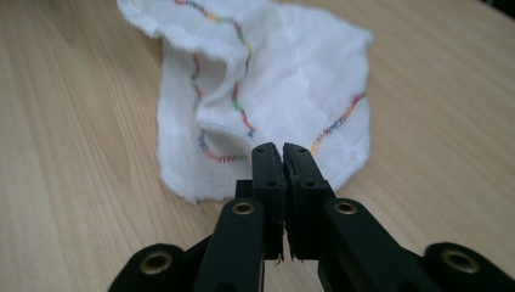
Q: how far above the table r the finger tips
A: The tips are 5 cm up.
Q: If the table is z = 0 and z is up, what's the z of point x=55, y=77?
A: Its height is 0 cm.
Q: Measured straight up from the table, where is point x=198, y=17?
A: Its height is 5 cm.
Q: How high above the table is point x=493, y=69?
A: Its height is 0 cm.
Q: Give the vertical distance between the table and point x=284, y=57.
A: Its height is 2 cm.
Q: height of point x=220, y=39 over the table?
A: It's 4 cm up.
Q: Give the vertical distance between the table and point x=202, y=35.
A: Its height is 4 cm.
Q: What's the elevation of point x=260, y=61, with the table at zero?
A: Its height is 2 cm.
